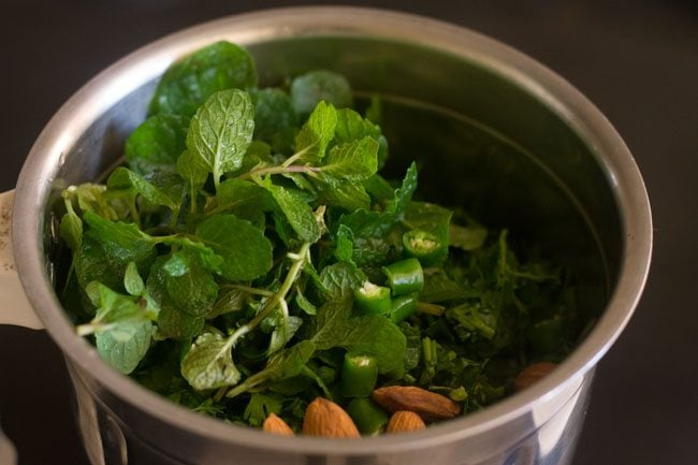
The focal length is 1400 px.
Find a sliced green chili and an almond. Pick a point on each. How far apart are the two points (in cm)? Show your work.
Sliced green chili: at (405, 276), depth: about 30.7 cm
Almond: at (416, 402), depth: about 29.2 cm
Offset across the image: about 2.6 cm
Depth offset = 30.7 - 29.2 = 1.5 cm
Straight-line distance = sqrt(offset across the image^2 + depth offset^2) = sqrt(2.6^2 + 1.5^2) = 3.0 cm
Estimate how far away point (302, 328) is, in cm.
29.9
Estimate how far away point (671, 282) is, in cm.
36.1
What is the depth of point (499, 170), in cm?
35.0
